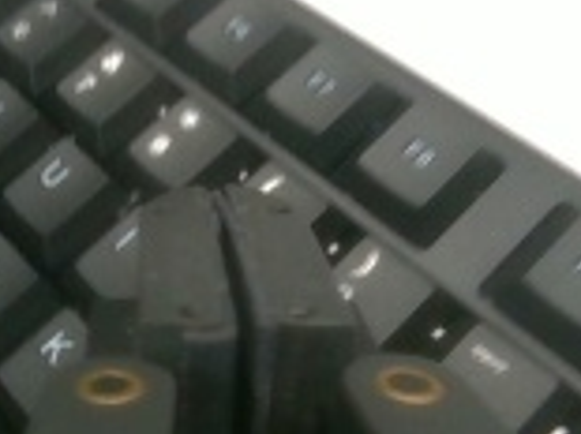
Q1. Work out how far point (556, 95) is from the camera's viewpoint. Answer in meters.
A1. Estimated at 0.159 meters.

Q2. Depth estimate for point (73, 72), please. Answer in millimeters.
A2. Looks like 136 millimeters.

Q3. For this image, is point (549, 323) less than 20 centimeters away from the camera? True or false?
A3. true

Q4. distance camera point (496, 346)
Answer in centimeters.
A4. The depth is 11.2 centimeters.

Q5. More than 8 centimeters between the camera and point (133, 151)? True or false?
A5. true

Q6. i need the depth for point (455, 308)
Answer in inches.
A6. Close to 4.6 inches.

